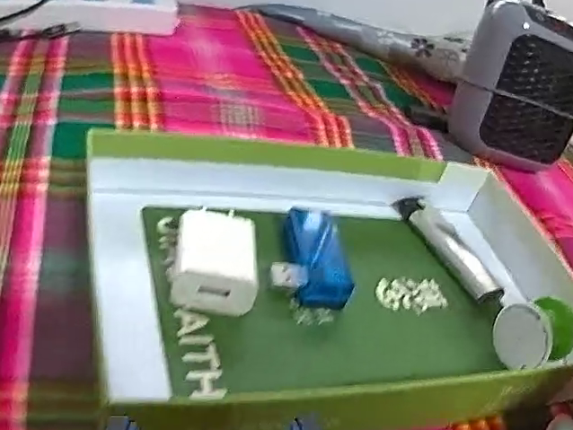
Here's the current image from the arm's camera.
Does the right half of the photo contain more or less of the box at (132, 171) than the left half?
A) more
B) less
B)
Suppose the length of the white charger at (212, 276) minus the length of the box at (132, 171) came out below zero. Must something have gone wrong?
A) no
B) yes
A)
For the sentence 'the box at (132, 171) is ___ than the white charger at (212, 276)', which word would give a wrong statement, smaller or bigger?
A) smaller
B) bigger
A)
